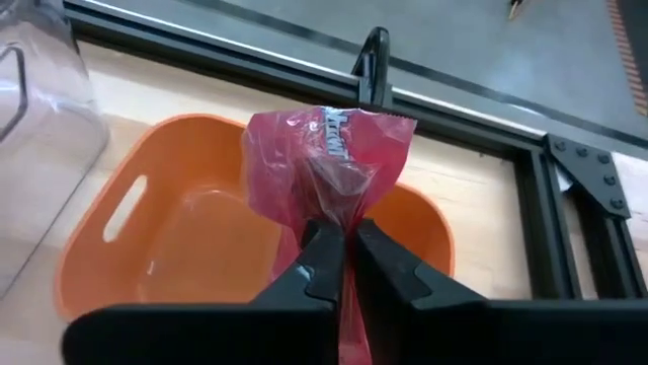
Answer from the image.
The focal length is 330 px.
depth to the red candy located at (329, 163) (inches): 4
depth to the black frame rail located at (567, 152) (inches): 11
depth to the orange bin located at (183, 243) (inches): 7
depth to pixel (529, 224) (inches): 10
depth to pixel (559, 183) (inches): 10
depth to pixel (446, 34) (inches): 71
